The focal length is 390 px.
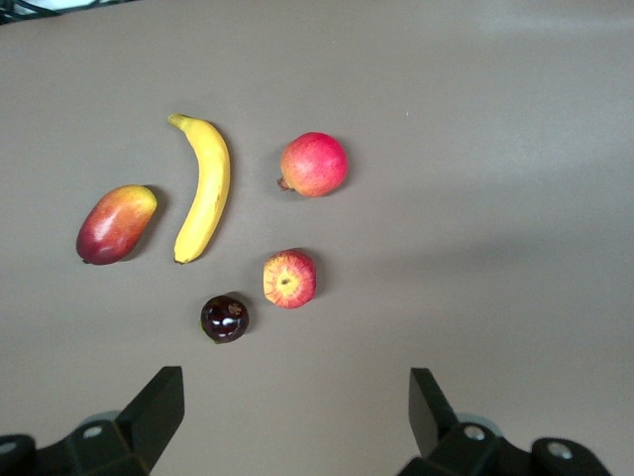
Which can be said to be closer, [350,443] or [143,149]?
[143,149]

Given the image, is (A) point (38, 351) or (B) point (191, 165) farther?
(A) point (38, 351)

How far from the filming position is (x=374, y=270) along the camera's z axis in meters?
0.512

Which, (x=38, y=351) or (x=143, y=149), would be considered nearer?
(x=143, y=149)

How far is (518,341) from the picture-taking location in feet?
1.688

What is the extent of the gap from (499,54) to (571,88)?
0.100 m

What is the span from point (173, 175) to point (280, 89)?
17.9 centimetres

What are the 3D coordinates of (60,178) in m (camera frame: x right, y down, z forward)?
(-0.349, -0.086, 0.512)

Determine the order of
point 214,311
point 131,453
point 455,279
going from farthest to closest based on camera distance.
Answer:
point 455,279
point 214,311
point 131,453

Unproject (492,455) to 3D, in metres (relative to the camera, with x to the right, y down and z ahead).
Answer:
(0.044, 0.054, 0.097)

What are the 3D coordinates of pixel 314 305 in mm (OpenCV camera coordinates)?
(-8, 86, 520)

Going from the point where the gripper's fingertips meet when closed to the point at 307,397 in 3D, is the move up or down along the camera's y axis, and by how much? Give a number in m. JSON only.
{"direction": "down", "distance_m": 0.154}

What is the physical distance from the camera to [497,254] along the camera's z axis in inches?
19.80

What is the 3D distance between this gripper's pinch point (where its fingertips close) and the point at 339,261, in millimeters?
352

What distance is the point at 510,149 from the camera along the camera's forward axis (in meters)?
0.487

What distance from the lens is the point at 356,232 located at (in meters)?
0.507

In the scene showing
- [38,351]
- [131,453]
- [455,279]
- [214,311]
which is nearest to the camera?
[131,453]

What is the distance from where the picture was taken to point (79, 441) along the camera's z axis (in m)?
0.100

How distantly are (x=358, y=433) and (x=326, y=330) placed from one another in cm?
15.7

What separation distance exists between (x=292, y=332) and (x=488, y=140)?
360 mm

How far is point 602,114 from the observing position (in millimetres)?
478

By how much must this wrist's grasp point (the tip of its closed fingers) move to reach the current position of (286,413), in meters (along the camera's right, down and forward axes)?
(-0.037, 0.178, 0.375)

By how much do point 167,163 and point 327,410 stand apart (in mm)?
401

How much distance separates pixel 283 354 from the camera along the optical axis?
0.529m

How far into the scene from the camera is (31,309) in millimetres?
535

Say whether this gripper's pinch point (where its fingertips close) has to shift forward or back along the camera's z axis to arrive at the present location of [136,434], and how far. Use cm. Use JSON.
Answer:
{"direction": "back", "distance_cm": 5.0}

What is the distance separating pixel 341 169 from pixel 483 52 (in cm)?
23.8
